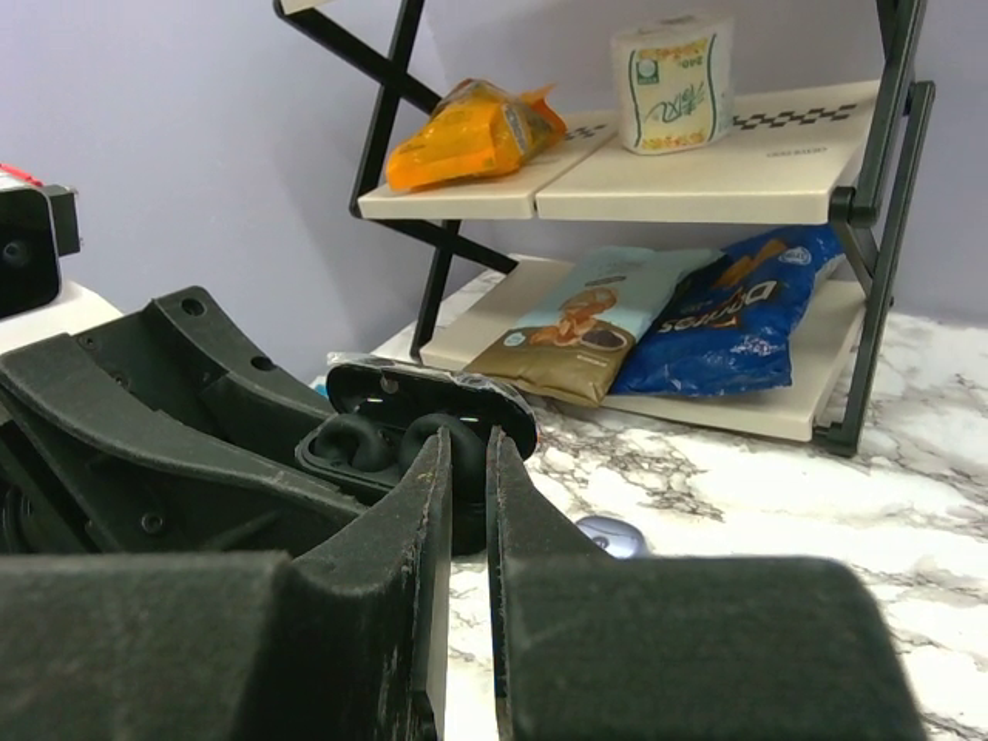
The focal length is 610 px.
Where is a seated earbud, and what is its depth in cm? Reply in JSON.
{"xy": [351, 440], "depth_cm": 16.7}
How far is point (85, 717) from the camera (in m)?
0.029
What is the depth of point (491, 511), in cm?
10.0
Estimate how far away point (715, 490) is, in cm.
50.8
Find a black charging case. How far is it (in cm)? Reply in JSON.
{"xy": [386, 392], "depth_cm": 16.8}
